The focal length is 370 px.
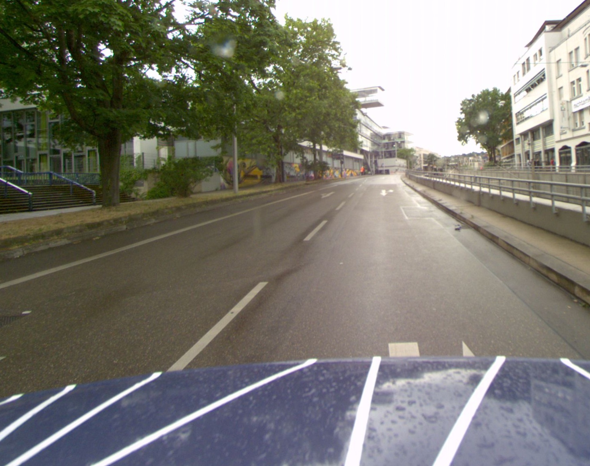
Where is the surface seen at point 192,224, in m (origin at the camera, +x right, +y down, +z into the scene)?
(-3.25, -0.40, 13.59)

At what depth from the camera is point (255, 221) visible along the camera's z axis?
44.1ft

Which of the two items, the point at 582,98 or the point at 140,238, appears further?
the point at 582,98

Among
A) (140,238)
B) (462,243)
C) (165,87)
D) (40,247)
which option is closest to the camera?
(462,243)

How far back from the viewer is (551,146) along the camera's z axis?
41897mm

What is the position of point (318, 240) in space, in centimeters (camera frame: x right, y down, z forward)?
(65, 17, 907)

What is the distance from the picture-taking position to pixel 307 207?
55.1 ft

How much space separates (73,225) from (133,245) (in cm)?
337

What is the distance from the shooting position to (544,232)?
6.34m

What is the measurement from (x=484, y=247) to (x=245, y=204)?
14747 millimetres

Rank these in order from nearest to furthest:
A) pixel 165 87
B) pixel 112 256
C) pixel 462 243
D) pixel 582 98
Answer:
pixel 462 243, pixel 112 256, pixel 165 87, pixel 582 98

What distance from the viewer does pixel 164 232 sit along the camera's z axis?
1217 cm

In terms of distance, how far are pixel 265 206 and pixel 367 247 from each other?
1080 centimetres

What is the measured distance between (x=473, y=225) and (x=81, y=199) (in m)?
25.1

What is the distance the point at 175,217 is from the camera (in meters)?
14.8

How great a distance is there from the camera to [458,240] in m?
7.65

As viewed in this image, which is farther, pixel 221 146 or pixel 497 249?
pixel 221 146

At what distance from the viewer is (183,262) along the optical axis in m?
7.99

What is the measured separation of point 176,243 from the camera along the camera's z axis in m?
10.2

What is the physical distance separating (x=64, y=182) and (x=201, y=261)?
2808 centimetres

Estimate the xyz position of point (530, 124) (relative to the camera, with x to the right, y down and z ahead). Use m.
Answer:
(34.28, -15.40, 45.95)

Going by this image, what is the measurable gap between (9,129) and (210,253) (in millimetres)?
44672

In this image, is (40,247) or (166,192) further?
(166,192)
